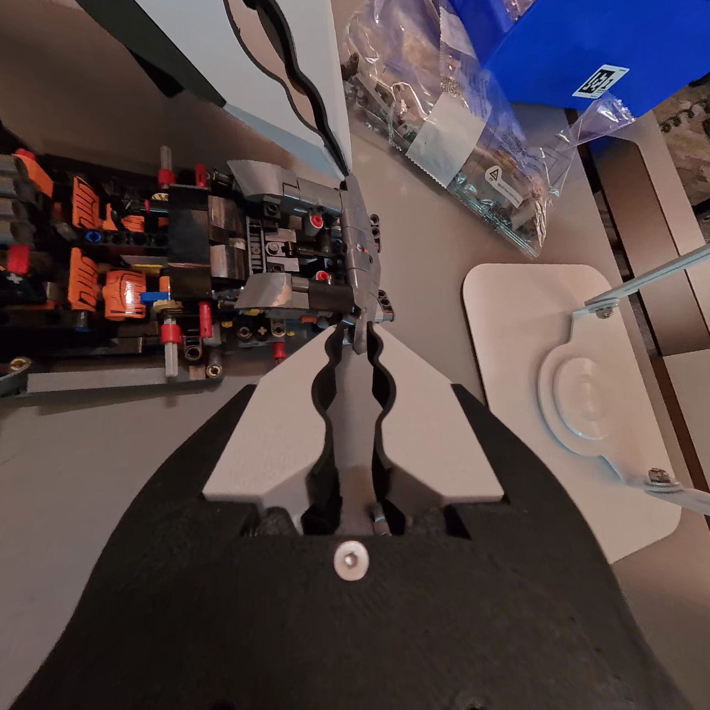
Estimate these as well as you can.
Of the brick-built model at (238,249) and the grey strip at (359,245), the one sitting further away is the grey strip.
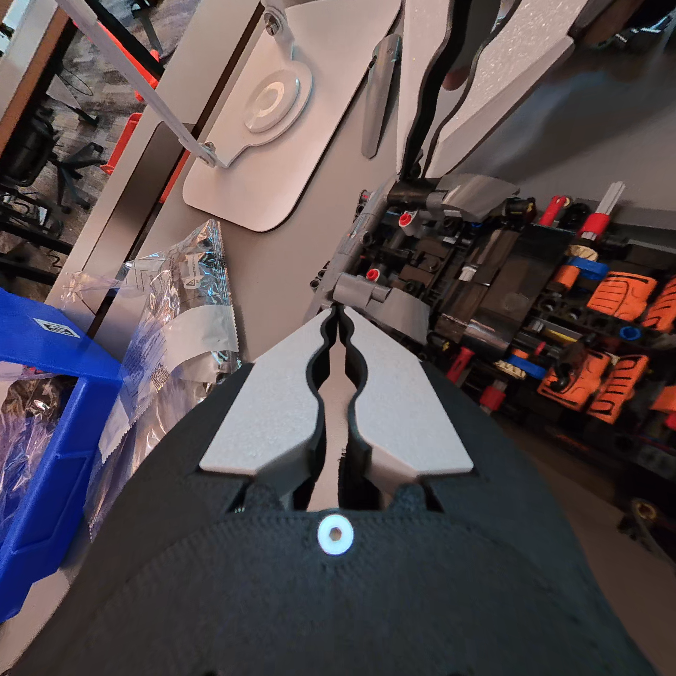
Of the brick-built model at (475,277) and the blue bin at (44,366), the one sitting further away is the blue bin.
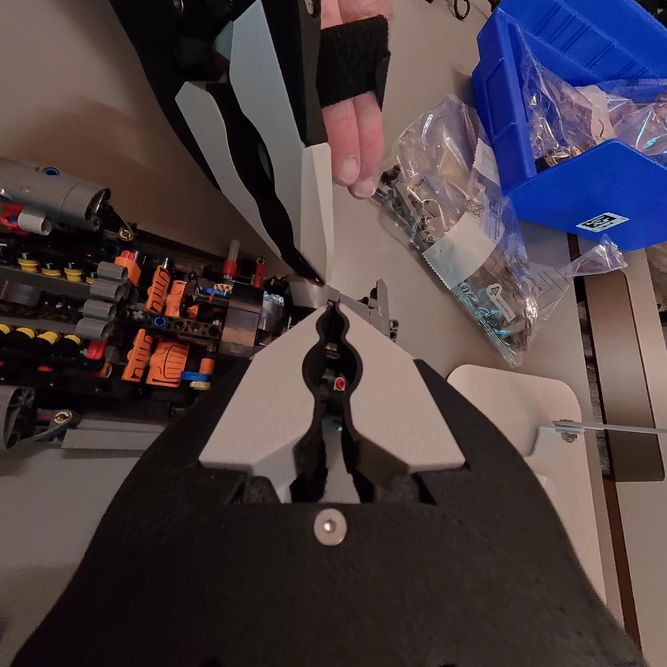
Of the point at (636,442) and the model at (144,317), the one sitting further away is the point at (636,442).
